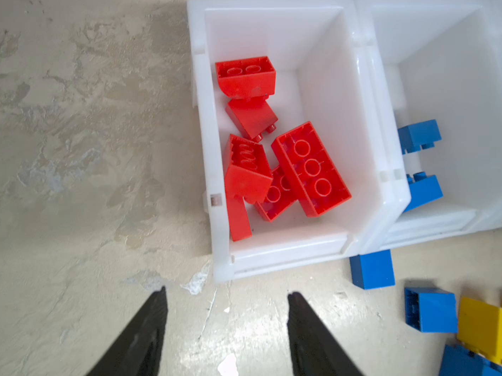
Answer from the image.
<question>Moving the center of a region of interest from the red oblong plastic brick @ (248, 177) over to the blue brick @ (371, 267), is the horizontal move to the right or left?
[A] left
[B] right</question>
<answer>[B] right</answer>
<question>Which of the red oblong plastic brick @ (248, 177) or the blue brick @ (371, 267) could be slid right, as the camera sees it, without getting any closer to the other?
[A] the blue brick
[B] the red oblong plastic brick</question>
<answer>[A] the blue brick</answer>
<question>If a horizontal line swept down the image from its top edge, which would it touch first, the blue brick @ (371, 267) or the red oblong plastic brick @ (248, 177)?
[A] the red oblong plastic brick
[B] the blue brick</question>
<answer>[A] the red oblong plastic brick</answer>
